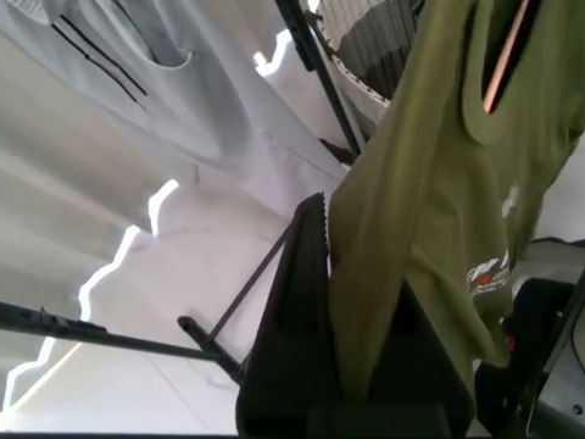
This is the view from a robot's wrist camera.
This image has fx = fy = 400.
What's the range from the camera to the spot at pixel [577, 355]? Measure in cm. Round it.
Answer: 29 cm.
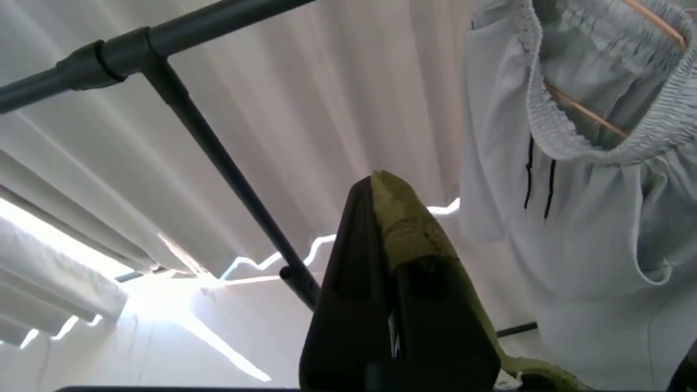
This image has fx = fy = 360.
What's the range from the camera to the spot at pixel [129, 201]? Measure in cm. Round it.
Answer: 120 cm.
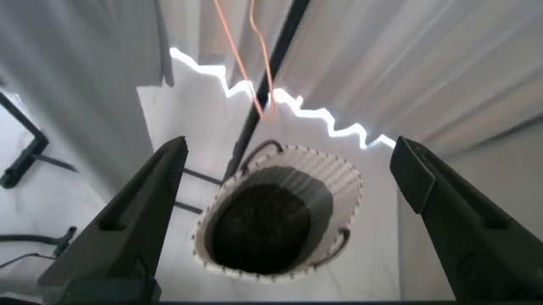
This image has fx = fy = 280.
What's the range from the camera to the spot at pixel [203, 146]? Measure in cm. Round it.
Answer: 123 cm.
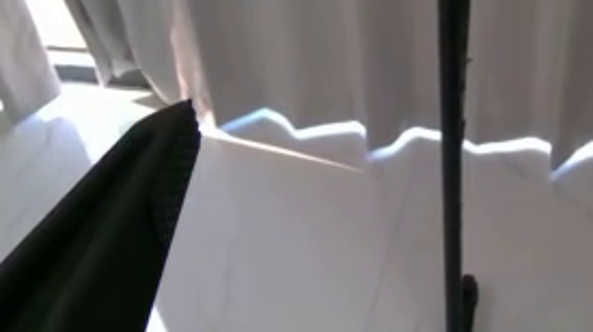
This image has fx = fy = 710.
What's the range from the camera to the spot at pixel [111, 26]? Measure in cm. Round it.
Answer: 177 cm.
